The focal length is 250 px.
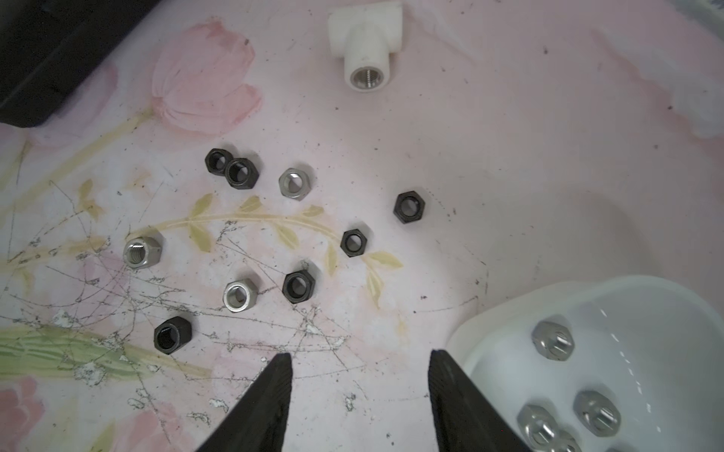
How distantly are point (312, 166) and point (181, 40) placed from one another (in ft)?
0.603

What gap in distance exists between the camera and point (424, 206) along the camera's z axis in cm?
21.3

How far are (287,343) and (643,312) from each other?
0.267 meters

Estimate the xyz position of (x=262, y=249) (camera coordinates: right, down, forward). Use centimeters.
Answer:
(-8.6, 2.2, 22.8)

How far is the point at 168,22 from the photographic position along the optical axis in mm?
258

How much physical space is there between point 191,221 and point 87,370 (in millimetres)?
148

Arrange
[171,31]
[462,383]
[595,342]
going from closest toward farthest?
[462,383] < [595,342] < [171,31]

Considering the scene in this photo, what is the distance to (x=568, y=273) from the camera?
0.213m

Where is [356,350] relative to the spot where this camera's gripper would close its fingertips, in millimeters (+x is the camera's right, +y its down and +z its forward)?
(-2, 50, 120)

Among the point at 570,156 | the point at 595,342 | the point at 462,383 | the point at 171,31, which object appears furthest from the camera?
the point at 171,31

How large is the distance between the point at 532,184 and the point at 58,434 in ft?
1.496

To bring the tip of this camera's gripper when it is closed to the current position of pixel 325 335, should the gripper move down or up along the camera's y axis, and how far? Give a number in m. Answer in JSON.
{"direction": "down", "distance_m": 0.039}

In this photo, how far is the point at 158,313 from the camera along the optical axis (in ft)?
0.737

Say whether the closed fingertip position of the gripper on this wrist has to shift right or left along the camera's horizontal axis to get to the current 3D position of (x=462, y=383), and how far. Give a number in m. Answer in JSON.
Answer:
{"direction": "right", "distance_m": 0.030}

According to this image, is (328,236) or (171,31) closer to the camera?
(328,236)

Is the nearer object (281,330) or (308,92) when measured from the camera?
(281,330)

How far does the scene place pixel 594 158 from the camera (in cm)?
22.4

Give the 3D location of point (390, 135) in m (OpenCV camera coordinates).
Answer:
(0.030, -0.075, 0.235)

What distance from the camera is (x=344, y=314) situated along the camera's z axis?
218 mm

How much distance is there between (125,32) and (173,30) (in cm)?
4.1

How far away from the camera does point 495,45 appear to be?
241 millimetres

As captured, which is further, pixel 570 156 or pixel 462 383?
pixel 570 156

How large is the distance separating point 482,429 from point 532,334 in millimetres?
190

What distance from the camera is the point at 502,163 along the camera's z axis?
0.745 ft

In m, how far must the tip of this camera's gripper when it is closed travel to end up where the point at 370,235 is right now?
0.137

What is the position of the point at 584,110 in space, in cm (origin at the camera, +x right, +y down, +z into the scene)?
(20.5, -9.4, 22.9)

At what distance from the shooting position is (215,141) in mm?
241
